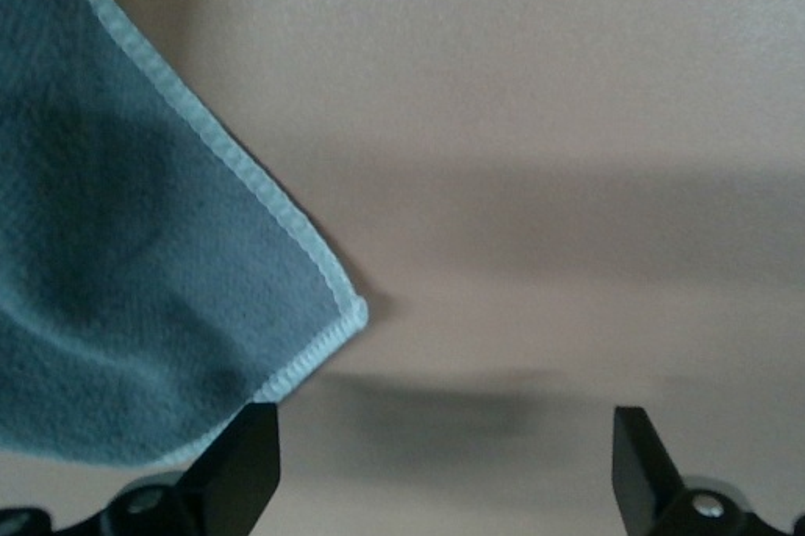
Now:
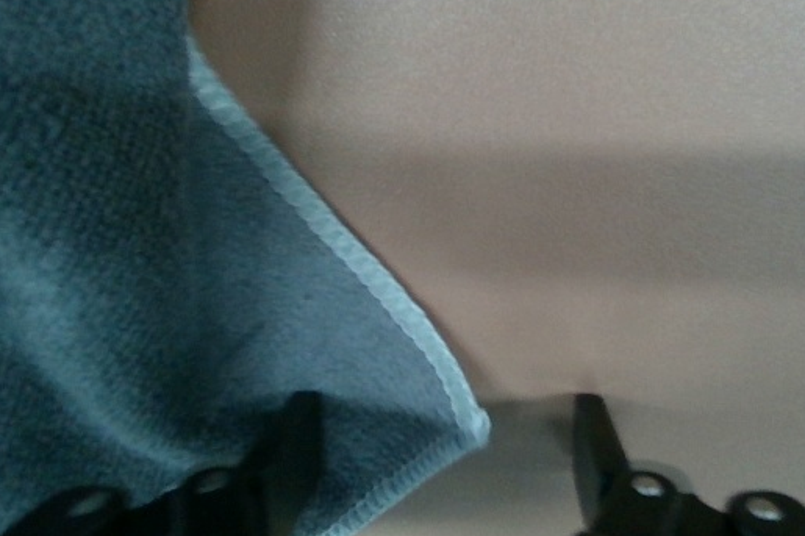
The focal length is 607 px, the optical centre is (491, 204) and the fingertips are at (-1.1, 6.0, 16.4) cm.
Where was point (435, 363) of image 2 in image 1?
[318, 261]
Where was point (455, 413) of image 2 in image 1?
[337, 304]
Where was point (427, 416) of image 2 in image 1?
[313, 311]
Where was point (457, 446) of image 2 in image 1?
[340, 330]
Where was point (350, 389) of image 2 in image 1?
[242, 291]
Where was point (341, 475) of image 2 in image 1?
[239, 370]
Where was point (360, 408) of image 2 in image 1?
[251, 308]
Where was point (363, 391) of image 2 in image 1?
[254, 292]
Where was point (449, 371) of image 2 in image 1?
[330, 267]
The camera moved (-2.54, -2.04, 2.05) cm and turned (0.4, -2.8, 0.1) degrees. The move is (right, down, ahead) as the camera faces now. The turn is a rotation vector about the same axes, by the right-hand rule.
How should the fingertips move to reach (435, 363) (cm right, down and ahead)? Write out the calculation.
Same point in image 1: (318, 261)
Lens distortion: small
Corrected for the turn = (318, 261) rotated by (-0.4, 2.8, -0.1) degrees = (350, 265)
Parallax in y = 265 - 363 = -98 px
Pixels from centre = 265 - 204 = 61 px
Depth = (focal length · move down - pixels from centre · move ahead) / parallax = (607 · (-2.04) - 61 · 2.05) / (-98) = (-1238.28 - 125.05) / (-98) = -1363.33 / (-98) = 13.9 cm
Right of the camera = (x - centre x) · depth / focal length = (435 - 491) · 13.9 / 607 = -1.3 cm
Down from the camera = (y - centre y) · depth / focal length = (363 - 204) · 13.9 / 607 = 3.6 cm
From the fingertips = (right, down, depth) - fingertips = (-1.3, 3.6, 13.9) - (-1.1, 6.0, 16.4) = (-0.2, -2.4, -2.5) cm
Is that point where the fingertips would close? no
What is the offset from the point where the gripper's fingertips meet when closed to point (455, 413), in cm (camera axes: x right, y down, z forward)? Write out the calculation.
Same point in image 1: (337, 304)
Lens distortion: small
Corrected for the turn = (337, 304) rotated by (-0.4, 2.8, -0.1) degrees = (368, 307)
Parallax in y = 307 - 413 = -106 px
Pixels from centre = 307 - 204 = 103 px
Depth = (focal length · move down - pixels from centre · move ahead) / parallax = (607 · (-2.04) - 103 · 2.05) / (-106) = (-1238.28 - 211.15) / (-106) = -1449.43 / (-106) = 13.7 cm
Right of the camera = (x - centre x) · depth / focal length = (455 - 491) · 13.7 / 607 = -0.8 cm
Down from the camera = (y - centre y) · depth / focal length = (413 - 204) · 13.7 / 607 = 4.7 cm
From the fingertips = (right, down, depth) - fingertips = (-0.8, 4.7, 13.7) - (-1.1, 6.0, 16.4) = (0.3, -1.3, -2.7) cm
Is that point where the fingertips would close? maybe
